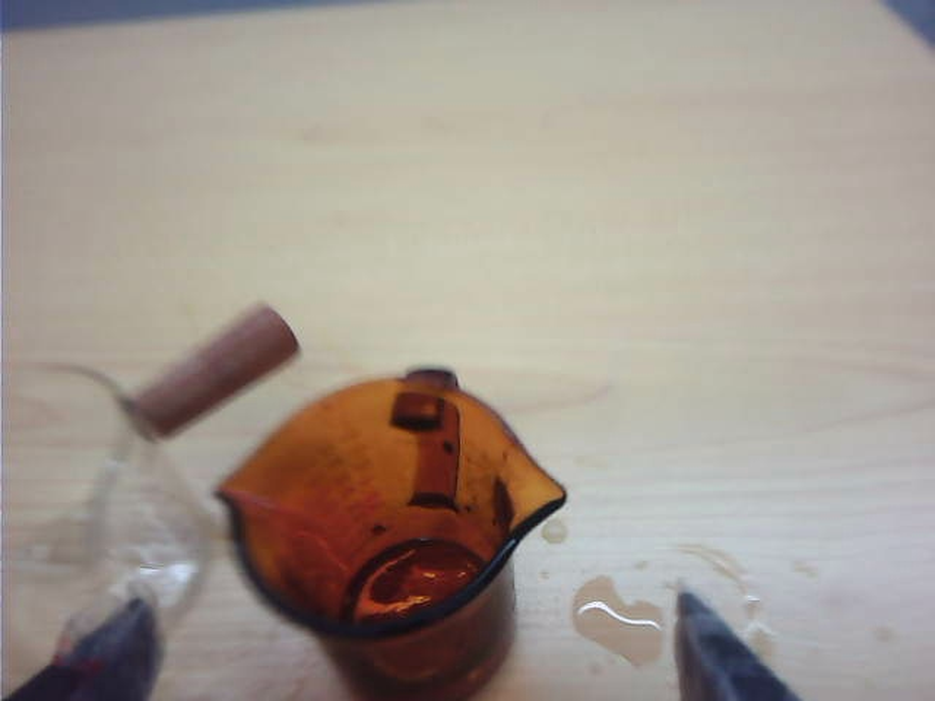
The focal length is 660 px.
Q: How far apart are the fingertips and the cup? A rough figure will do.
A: 4 inches
